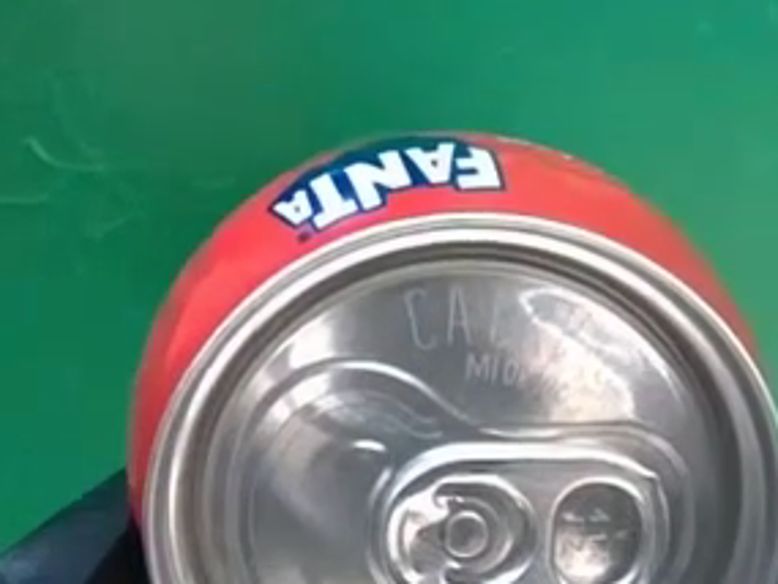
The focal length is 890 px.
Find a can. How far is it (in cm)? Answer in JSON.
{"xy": [462, 484], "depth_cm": 7.8}
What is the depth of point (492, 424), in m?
0.077
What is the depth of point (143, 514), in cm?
7.8
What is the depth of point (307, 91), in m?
0.188
